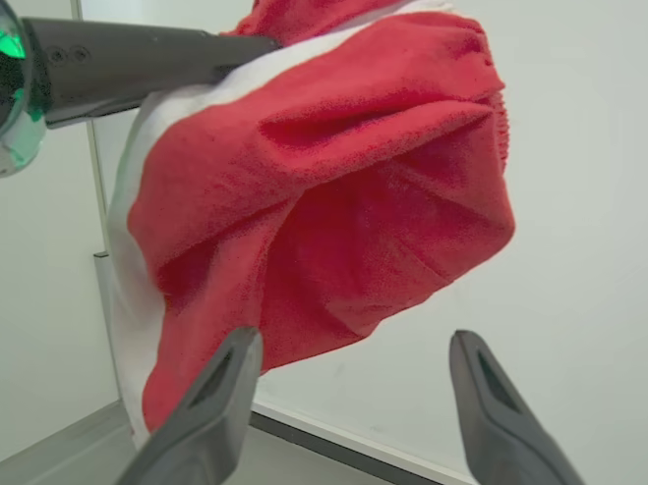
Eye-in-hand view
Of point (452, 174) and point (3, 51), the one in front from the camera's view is point (3, 51).
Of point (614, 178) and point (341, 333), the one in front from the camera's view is point (341, 333).
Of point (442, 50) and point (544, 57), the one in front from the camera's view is point (442, 50).
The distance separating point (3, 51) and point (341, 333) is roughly 12.7 cm.
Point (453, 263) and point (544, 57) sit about 51.1 cm from each other.
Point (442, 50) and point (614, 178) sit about 49.9 cm from each other.
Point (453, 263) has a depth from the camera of 16.8 cm.
